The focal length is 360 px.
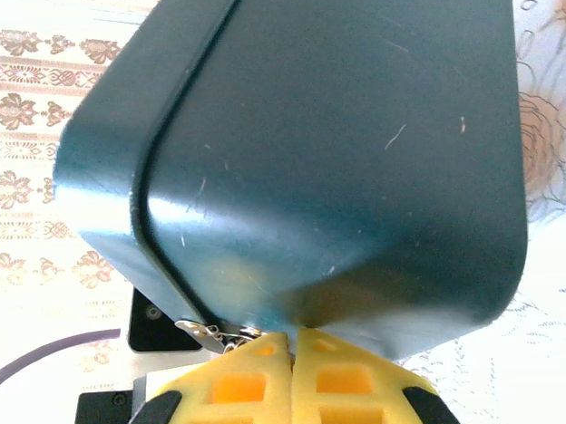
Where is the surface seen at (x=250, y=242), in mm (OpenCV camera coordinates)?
(-6, 5, 62)

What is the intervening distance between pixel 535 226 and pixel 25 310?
721 millimetres

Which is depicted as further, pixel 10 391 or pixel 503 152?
pixel 10 391

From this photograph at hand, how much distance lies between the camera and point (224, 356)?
0.249 feet

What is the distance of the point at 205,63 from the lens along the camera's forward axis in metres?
0.07

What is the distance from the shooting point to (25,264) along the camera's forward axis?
60.3 cm

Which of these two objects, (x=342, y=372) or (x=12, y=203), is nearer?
(x=342, y=372)

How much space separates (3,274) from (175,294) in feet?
2.23

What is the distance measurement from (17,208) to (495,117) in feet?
2.43

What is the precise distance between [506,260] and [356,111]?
36 mm

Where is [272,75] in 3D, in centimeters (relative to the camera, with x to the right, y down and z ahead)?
(-0.2, -2.6, 6.7)

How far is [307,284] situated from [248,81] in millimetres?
40

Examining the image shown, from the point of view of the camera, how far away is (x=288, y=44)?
7.0cm

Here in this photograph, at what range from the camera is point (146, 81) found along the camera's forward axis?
0.07 meters

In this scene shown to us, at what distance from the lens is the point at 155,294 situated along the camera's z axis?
9.3 cm

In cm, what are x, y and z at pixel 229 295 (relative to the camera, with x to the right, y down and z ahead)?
(-1.2, 1.9, 8.2)

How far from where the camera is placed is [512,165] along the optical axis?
63 millimetres

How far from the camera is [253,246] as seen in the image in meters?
0.06

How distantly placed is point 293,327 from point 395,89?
63 mm

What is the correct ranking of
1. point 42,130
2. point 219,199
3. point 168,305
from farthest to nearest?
point 42,130 → point 168,305 → point 219,199

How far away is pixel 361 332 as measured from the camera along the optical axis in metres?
0.09

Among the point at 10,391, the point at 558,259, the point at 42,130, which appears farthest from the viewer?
the point at 42,130
